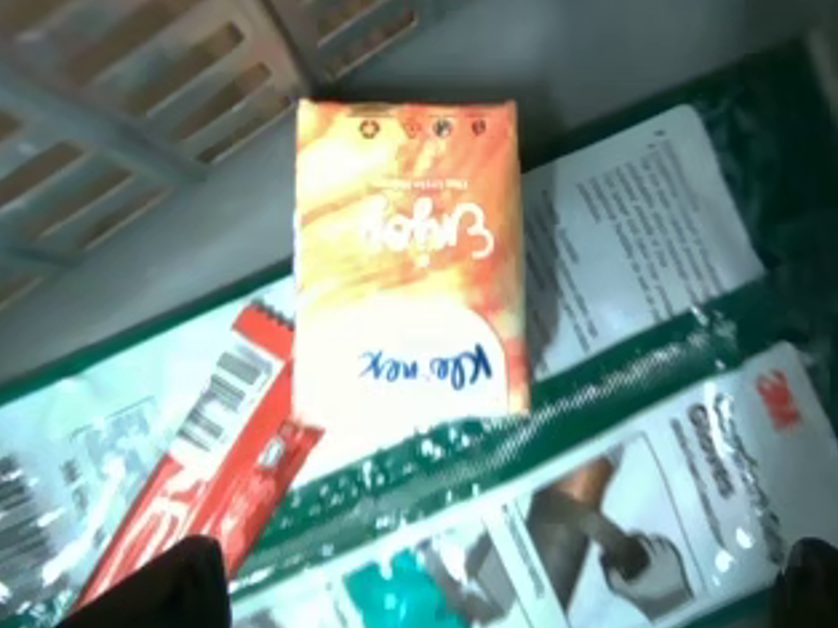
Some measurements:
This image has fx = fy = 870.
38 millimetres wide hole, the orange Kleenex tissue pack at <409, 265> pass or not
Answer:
no
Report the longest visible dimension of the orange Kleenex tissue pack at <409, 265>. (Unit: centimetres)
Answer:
That's around 7 centimetres.
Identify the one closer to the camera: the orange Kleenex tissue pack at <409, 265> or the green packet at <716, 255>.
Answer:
The nearer one is the orange Kleenex tissue pack.
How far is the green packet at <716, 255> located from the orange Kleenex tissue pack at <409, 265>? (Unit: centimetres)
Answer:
Best guess: 9 centimetres.
